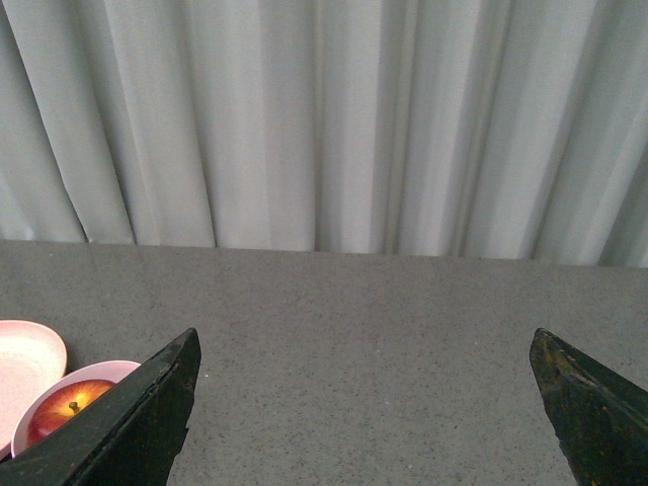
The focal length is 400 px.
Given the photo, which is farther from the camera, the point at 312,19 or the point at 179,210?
the point at 179,210

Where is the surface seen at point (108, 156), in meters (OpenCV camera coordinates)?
(-0.341, -0.145, 0.634)

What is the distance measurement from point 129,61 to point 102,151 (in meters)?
0.16

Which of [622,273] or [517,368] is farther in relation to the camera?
[622,273]

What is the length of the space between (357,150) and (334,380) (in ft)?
1.11

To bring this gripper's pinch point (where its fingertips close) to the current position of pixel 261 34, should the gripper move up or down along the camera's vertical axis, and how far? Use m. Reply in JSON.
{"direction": "up", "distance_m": 0.300}

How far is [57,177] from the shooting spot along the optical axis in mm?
647

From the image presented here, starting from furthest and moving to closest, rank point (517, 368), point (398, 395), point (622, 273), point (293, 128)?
point (622, 273) → point (293, 128) → point (517, 368) → point (398, 395)

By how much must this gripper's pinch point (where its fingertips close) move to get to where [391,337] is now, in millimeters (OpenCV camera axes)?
(78, 92, 416)

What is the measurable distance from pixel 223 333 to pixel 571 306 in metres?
0.49

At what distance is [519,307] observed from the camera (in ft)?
1.87

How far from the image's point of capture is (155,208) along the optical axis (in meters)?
0.66

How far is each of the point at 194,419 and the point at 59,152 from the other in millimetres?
457

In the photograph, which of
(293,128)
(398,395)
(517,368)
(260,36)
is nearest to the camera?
(398,395)

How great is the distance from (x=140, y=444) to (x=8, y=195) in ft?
2.60

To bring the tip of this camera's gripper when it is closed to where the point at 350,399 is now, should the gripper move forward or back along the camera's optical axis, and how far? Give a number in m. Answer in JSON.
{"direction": "forward", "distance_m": 0.336}

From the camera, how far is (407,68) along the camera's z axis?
0.58 metres

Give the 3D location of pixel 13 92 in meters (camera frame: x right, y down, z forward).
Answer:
(-0.447, -0.224, 0.574)

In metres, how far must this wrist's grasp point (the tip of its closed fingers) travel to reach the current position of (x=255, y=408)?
0.37

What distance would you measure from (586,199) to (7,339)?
2.793 feet

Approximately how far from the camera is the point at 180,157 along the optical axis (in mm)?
617

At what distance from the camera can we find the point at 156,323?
54.1cm

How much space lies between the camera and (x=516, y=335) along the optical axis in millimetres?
521

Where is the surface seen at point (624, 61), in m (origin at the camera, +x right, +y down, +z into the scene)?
(0.410, -0.256, 0.547)

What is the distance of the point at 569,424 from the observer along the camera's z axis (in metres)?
0.09

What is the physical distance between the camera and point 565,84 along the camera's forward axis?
0.54 meters

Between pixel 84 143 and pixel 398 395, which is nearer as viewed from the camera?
pixel 398 395
